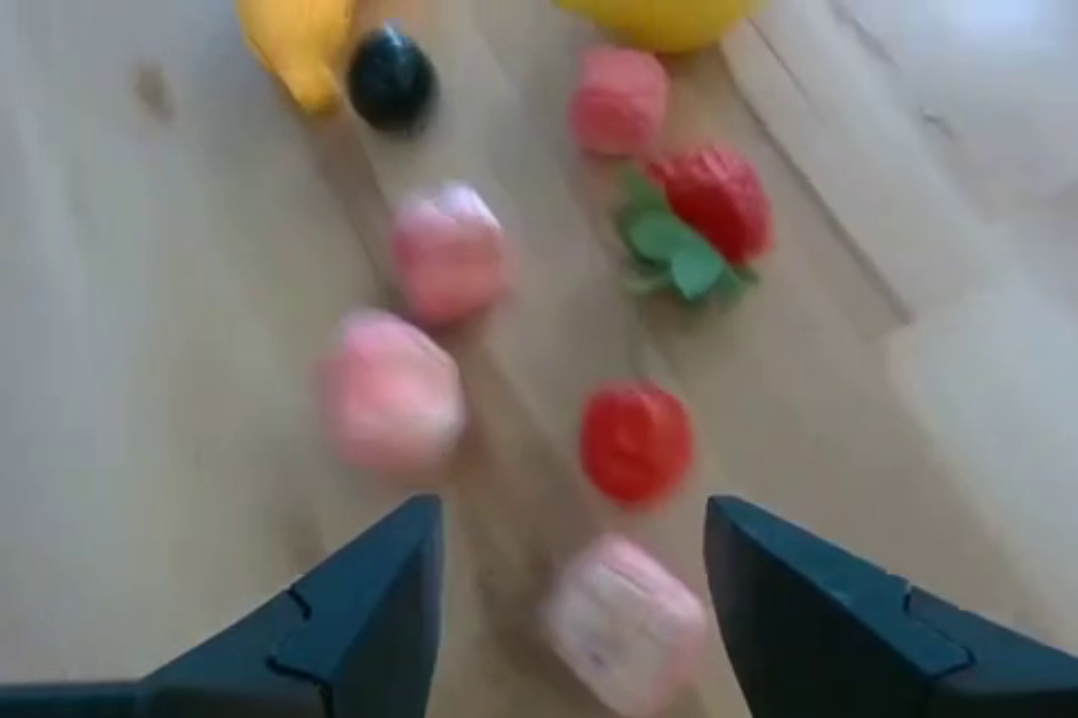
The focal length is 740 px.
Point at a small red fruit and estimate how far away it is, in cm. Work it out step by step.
Location: (704, 176)
Edge pixels: (690, 151), (754, 257)
Size in pixels = √((754 − 690)² + (257 − 151)²) = 124 px
Actual size ≈ 2.6 cm
Depth = focal length × actual size ÷ size in pixels = 740 × 2.6 ÷ 124 = 15.5 cm
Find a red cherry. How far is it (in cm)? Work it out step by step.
Location: (634, 440)
Edge pixels: (636, 384), (636, 503)
Size in pixels = 503 − 384 = 119 px
Actual size ≈ 2.4 cm
Depth = focal length × actual size ÷ size in pixels = 740 × 2.4 ÷ 119 = 14.9 cm
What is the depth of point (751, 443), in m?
0.16
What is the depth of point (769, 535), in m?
0.09
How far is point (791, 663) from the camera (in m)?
0.08
